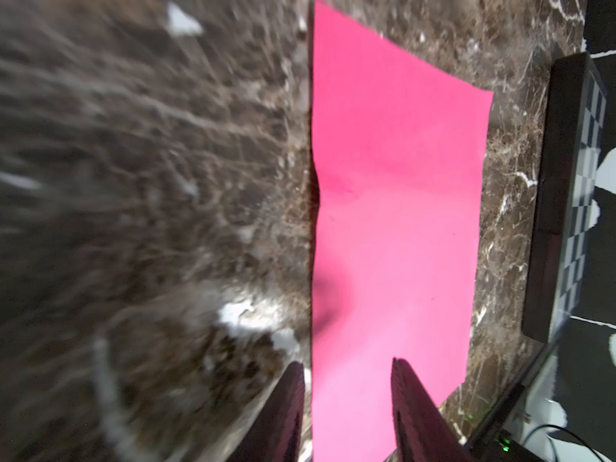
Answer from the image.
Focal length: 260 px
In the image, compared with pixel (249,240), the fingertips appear lower.
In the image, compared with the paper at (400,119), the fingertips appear lower.
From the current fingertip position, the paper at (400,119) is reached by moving 28 millimetres to the right, 74 millimetres up and 73 millimetres forward.
